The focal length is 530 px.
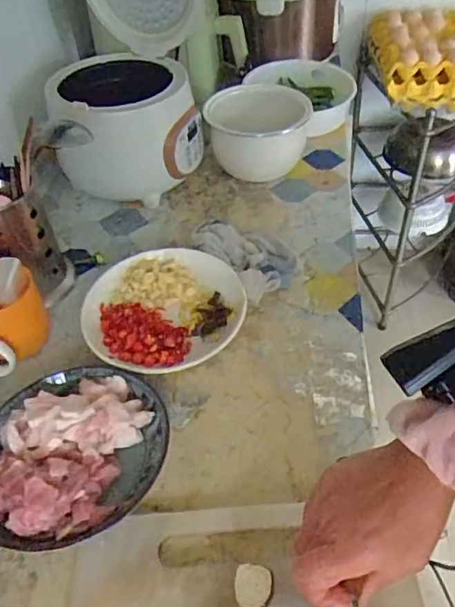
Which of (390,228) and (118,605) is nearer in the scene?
(118,605)

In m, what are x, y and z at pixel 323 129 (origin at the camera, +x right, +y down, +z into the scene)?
(0.190, -0.346, 1.020)

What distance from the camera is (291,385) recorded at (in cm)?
62.9

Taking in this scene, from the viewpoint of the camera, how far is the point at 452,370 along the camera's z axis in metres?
0.356

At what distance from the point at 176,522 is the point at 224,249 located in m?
0.360

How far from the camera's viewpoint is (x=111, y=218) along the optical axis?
86.7 cm

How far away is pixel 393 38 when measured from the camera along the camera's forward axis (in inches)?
46.72

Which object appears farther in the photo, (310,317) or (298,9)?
(298,9)

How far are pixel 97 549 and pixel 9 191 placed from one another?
0.408 metres

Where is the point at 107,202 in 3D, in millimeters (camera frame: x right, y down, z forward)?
(-198, -168, 872)

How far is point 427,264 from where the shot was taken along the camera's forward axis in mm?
1702

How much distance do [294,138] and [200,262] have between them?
1.353 feet

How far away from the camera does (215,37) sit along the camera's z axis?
1.048 meters

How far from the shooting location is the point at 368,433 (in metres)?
0.581

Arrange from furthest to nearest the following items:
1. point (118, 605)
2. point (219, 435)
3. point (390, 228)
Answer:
point (390, 228)
point (219, 435)
point (118, 605)

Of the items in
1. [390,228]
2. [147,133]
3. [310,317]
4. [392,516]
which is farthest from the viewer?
[390,228]

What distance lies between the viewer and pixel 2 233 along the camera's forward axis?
657 mm

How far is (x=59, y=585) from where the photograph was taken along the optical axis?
1.639 feet

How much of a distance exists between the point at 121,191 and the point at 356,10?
2.859 ft

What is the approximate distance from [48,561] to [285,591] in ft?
0.721

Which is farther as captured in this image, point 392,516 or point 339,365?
point 339,365

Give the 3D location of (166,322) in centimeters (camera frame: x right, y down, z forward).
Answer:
(-7.7, 2.3, 67.9)

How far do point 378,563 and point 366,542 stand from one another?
14mm
